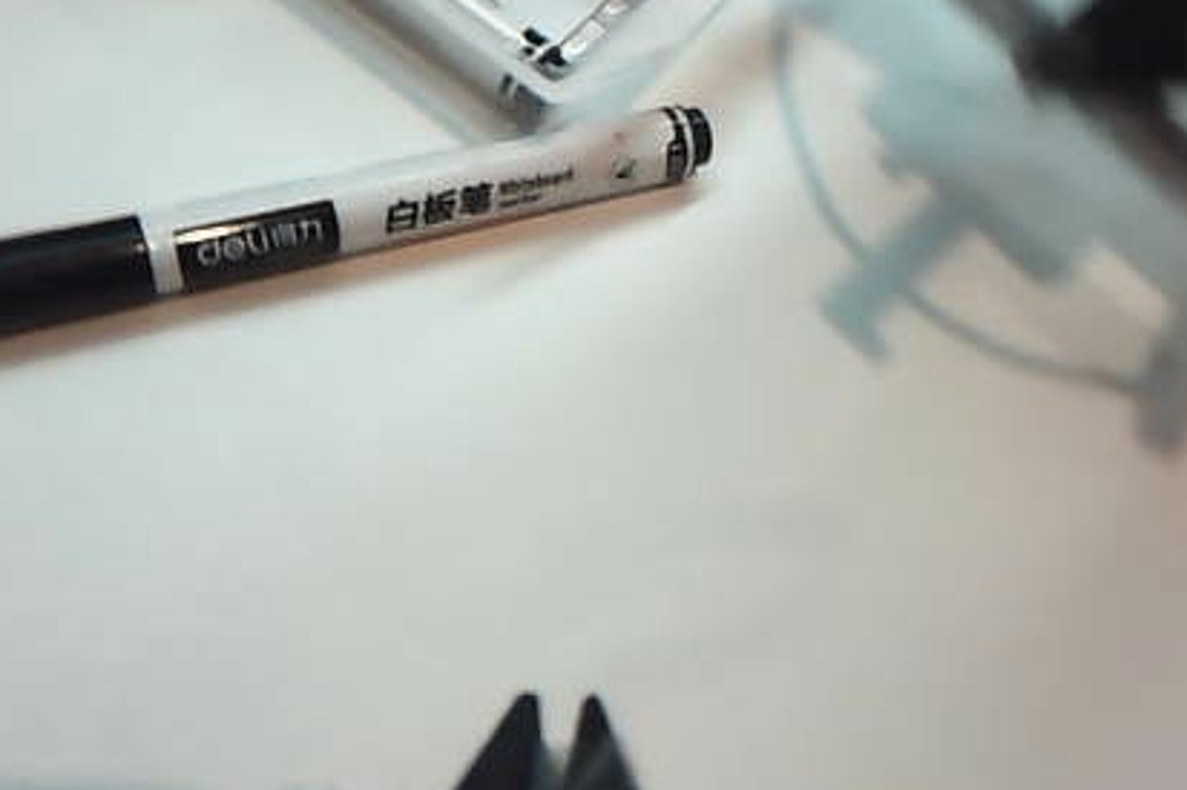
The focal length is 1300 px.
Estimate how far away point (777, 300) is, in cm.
27.6
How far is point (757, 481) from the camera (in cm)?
25.4
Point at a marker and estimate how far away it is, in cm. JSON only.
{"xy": [18, 282], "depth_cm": 21.9}
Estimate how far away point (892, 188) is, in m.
0.30
